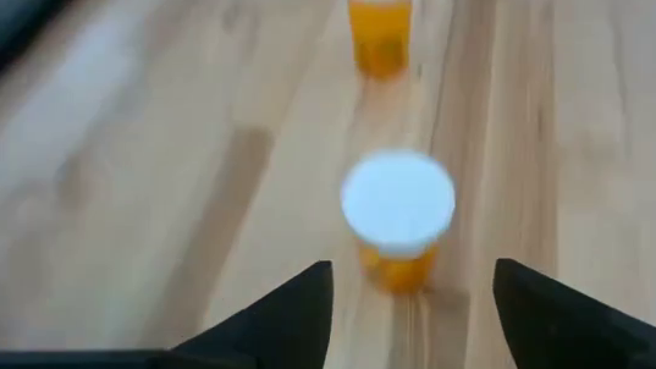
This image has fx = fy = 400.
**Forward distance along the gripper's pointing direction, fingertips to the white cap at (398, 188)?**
5.2 centimetres.

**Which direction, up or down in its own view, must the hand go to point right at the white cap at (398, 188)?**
Up.

